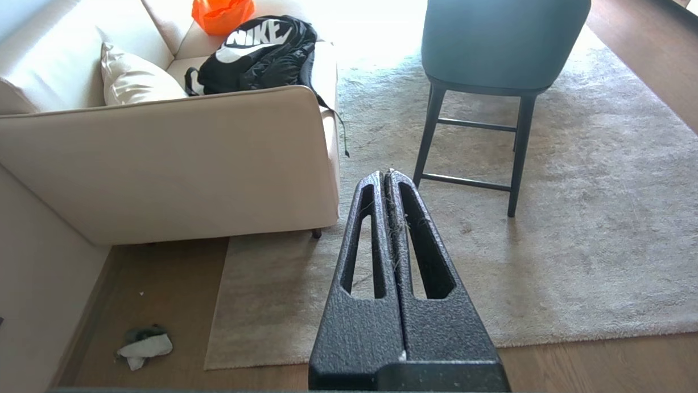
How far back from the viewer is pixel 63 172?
0.982 m

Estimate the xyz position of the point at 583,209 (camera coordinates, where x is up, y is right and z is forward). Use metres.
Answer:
(-0.050, 0.877, 1.346)

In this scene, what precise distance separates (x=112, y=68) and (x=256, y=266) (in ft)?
2.502

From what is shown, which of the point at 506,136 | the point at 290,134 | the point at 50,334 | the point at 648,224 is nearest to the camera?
the point at 290,134

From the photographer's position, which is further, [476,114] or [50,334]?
[476,114]

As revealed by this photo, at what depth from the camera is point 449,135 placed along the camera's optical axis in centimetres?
166.9

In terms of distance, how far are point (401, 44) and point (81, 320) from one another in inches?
80.80

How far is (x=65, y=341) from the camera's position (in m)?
1.118

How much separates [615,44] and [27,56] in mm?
2621

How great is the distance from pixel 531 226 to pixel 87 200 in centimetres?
145.3

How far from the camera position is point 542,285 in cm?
117.3

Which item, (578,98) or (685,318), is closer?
(685,318)

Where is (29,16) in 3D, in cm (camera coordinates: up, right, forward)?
(52.4, -92.9, 108.0)

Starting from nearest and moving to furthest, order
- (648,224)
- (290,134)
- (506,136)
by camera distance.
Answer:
(290,134)
(648,224)
(506,136)

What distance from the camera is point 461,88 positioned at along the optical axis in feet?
3.407

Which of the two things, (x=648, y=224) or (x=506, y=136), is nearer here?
(x=648, y=224)

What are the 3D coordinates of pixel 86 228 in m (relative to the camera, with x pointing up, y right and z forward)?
(-0.103, -0.840, 1.174)

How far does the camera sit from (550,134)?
1613 millimetres

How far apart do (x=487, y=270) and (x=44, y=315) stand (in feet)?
4.441

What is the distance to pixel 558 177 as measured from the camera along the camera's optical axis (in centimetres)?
145.2

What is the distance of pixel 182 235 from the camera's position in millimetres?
1224

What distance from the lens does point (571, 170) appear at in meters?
1.472

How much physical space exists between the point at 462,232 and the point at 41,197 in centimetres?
132.8
